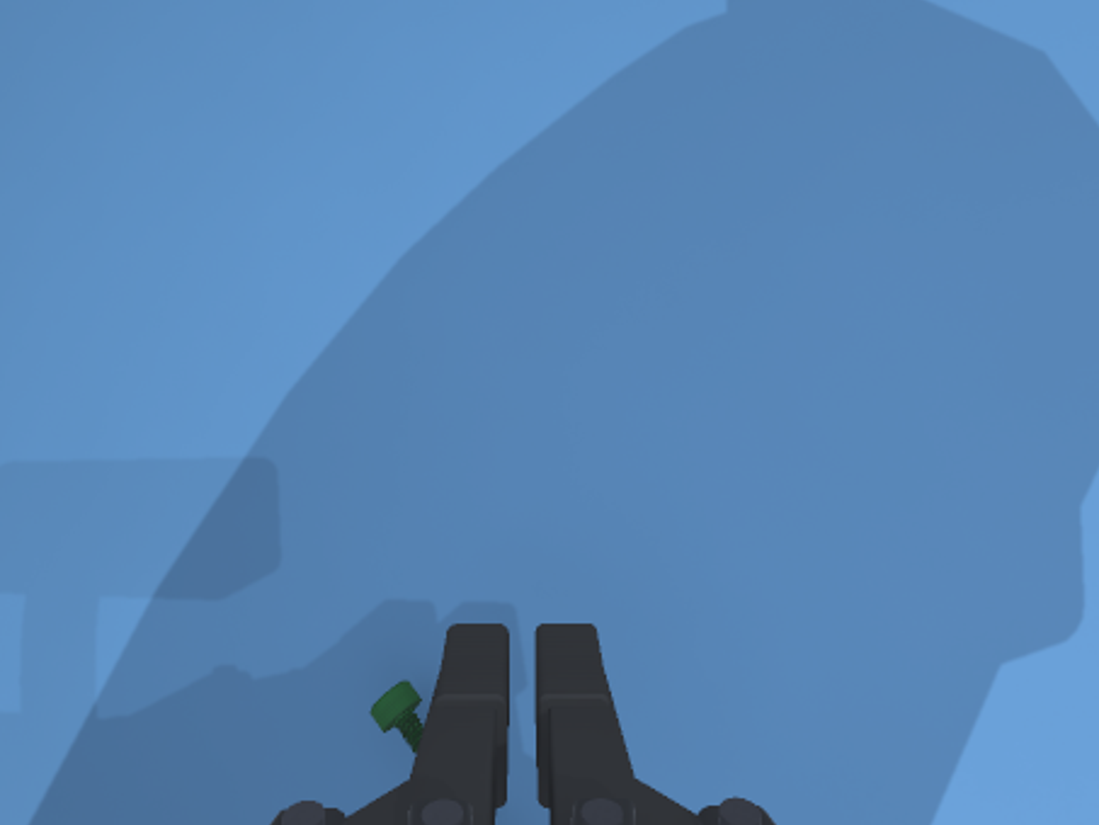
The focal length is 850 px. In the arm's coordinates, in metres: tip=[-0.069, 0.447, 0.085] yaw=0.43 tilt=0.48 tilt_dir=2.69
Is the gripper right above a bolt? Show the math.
Bolt: at (408, 724)
Spot straight below the gripper: (570, 646)
Gap right in the picture ≈ -0.031 m
Gap up in the picture ≈ -0.014 m
Picture right, in the arm's axes = (cos(yaw), sin(yaw)) = (cos(0.43), sin(0.43)) = (0.909, 0.417)
Picture up, in the arm's axes = (-sin(yaw), cos(yaw)) = (-0.417, 0.909)
Move = gap right × picture right + gap up × picture up = -0.031 × (0.909, 0.417) + (-0.014) × (-0.417, 0.909) = (-0.022, -0.026) m
Goal = tip + move = (-0.069, 0.447) + (-0.022, -0.026) = (-0.091, 0.421) m
Length of the move = √((-0.022)² + (-0.026)²) = 0.034 m
Lined up (within 0.02 m)? 0.034 ≥ 0.02, so no
